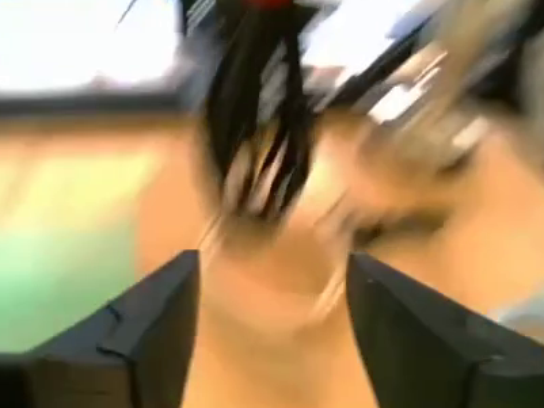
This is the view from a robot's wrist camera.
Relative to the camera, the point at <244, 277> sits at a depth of 0.39 meters.
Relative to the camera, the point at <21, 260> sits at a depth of 0.37 meters.
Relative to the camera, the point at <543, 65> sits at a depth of 0.57 meters.
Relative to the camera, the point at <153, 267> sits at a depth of 0.39 meters.
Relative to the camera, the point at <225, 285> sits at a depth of 0.38 meters.
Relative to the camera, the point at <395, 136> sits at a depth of 0.51 meters.
